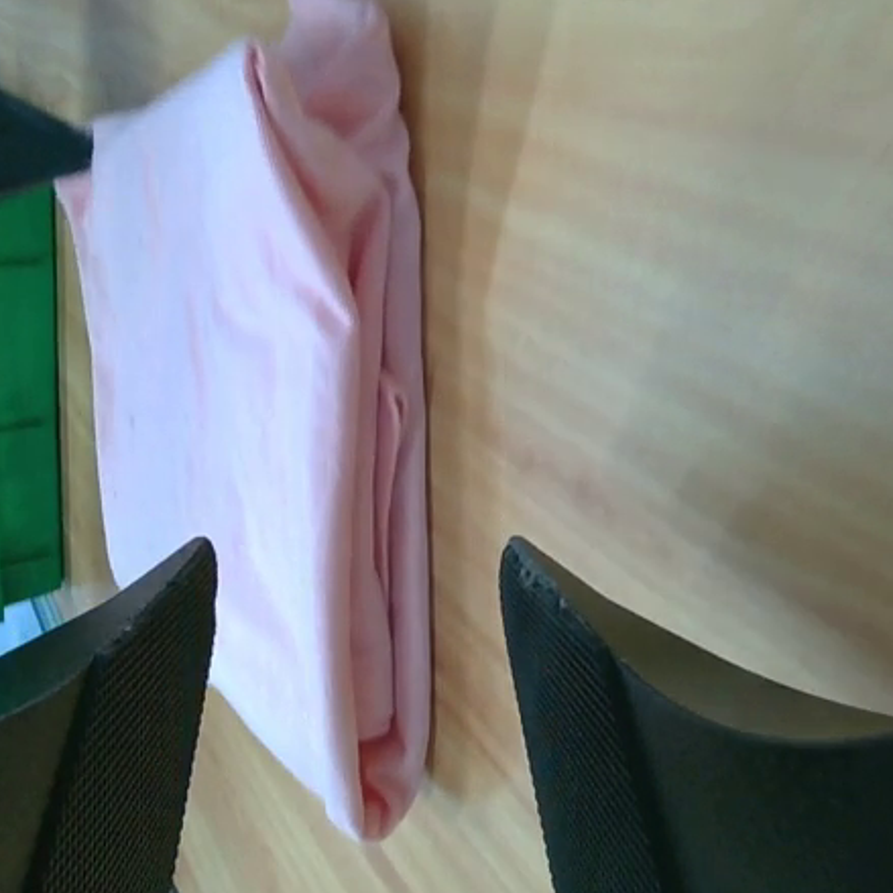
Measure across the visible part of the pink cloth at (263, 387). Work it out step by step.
Actual size: about 20.8 cm
Opposite edges: (219, 60), (318, 794)
Size in pixels = sqrt((318 - 219)^2 + (794 - 60)^2) = 741 px
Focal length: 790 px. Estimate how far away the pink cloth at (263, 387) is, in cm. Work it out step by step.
Depth = focal length * actual size / size in pixels = 790 * 20.8 / 741 = 22.2 cm
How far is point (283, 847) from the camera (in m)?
0.346
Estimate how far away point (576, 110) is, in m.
0.155
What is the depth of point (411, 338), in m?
0.206
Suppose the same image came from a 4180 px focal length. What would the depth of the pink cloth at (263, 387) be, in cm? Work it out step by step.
Depth = focal length * actual size / size in pixels = 4180 * 20.8 / 741 = 117.3 cm
